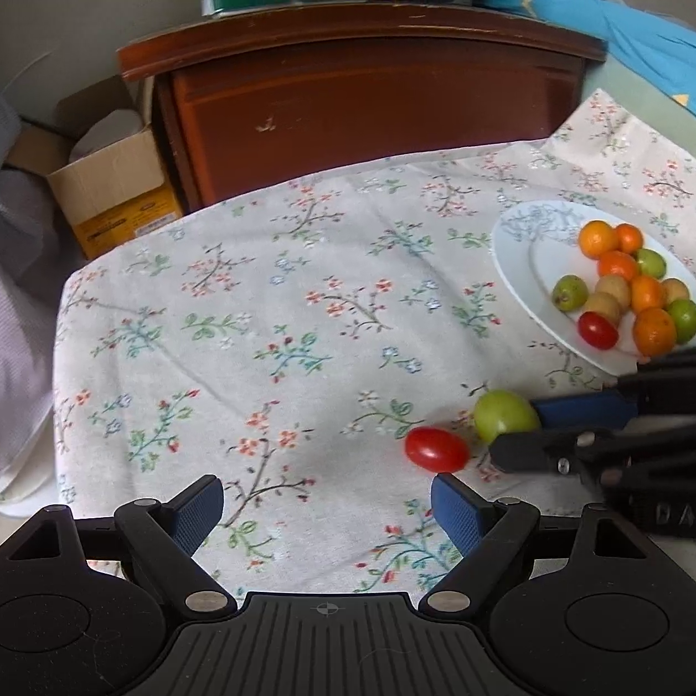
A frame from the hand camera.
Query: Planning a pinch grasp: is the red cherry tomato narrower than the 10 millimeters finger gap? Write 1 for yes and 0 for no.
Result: 0
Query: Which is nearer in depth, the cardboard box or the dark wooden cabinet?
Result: the dark wooden cabinet
